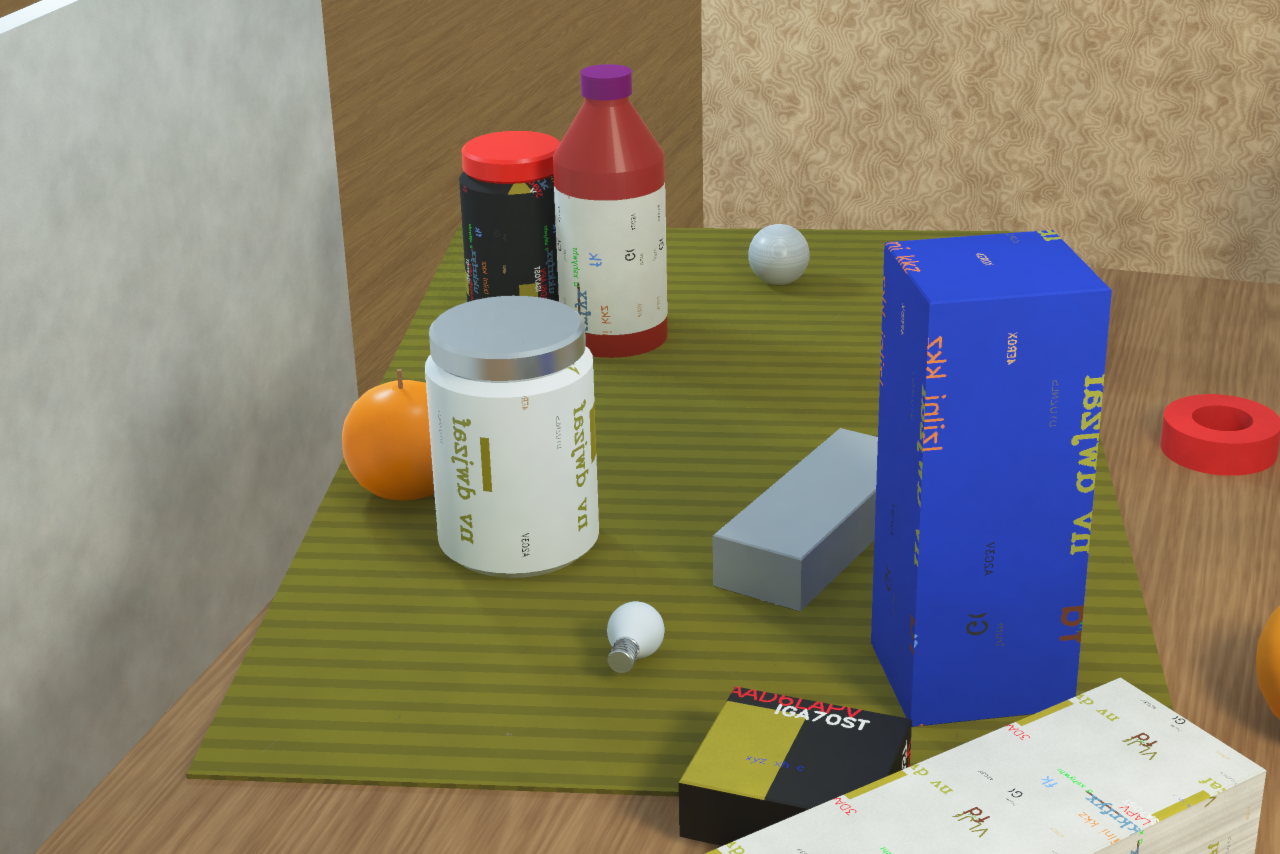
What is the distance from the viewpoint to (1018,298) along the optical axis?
75.5 cm

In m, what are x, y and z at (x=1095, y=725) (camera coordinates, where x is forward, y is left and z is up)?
(0.712, -0.165, -0.108)

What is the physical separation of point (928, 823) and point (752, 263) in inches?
26.00

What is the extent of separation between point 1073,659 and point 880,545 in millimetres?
95

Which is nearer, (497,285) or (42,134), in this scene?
(42,134)

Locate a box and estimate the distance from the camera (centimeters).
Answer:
(985,472), 78.7 centimeters

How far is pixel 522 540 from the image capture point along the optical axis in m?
0.941

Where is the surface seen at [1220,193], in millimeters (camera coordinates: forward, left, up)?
(1516, -447, 180)

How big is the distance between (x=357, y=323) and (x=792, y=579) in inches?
96.45

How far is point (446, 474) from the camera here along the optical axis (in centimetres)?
94.2

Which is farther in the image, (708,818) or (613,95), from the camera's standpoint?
(613,95)

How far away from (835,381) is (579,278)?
16.4 centimetres

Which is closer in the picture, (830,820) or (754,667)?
(830,820)

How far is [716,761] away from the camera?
0.771 m

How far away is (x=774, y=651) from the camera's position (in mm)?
892

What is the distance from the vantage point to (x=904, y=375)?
2.613ft

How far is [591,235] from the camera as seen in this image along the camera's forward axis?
1.159 metres

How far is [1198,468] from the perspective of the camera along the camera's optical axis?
1.045 metres
